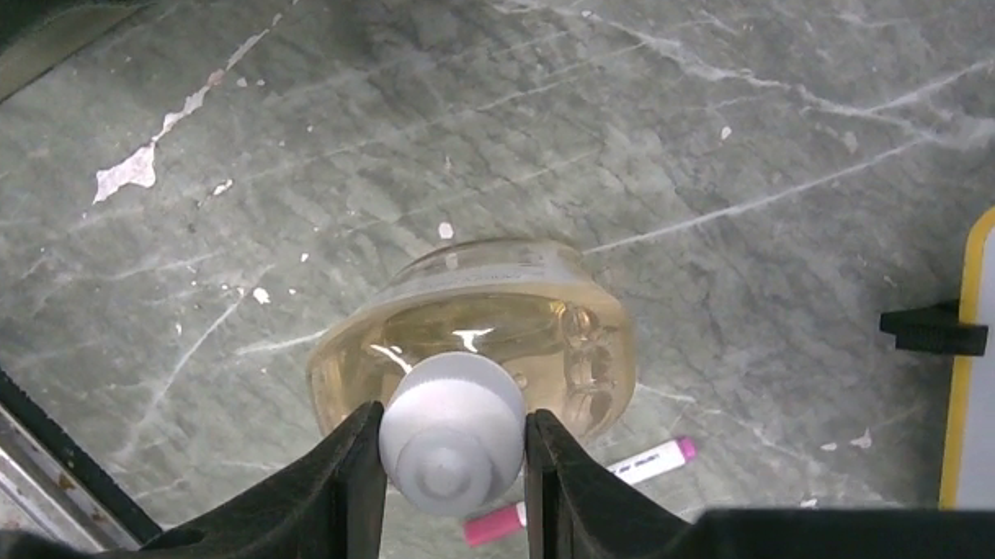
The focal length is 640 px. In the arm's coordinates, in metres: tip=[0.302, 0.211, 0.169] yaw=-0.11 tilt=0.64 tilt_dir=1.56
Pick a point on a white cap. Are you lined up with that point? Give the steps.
White cap: at (456, 414)
Going straight down, the gripper lands at: (471, 412)
Offset right in the picture ≈ -0.002 m
Offset up in the picture ≈ 0.006 m
Picture right, in the arm's axes = (cos(yaw), sin(yaw)) = (cos(-0.11), sin(-0.11)) = (0.994, -0.110)
Picture up, in the arm's axes = (-sin(yaw), cos(yaw)) = (0.110, 0.994)
Move = offset right × picture right + offset up × picture up = -0.002 × (0.994, -0.110) + 0.006 × (0.110, 0.994) = (-0.001, 0.006) m
Goal = tip + move = (0.302, 0.211) + (-0.001, 0.006) = (0.301, 0.217) m
Distance to move = √((-0.001)² + 0.006²) = 0.006 m
Lined up (within 0.02 m)? 0.006 < 0.02, so yes
